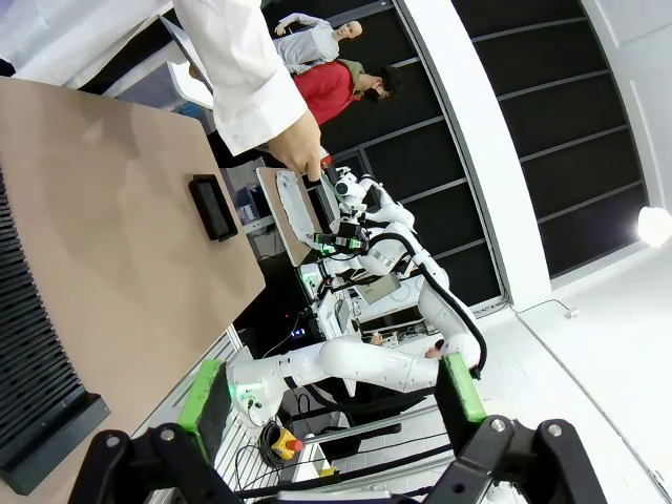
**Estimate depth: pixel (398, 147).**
~4.83 metres

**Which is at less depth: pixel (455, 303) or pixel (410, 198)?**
pixel (455, 303)

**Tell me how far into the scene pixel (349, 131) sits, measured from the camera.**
~4.82 metres

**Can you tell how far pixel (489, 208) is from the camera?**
~4.60 metres

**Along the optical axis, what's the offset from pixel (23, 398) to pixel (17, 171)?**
~0.10 metres

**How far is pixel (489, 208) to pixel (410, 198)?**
~1.07 metres

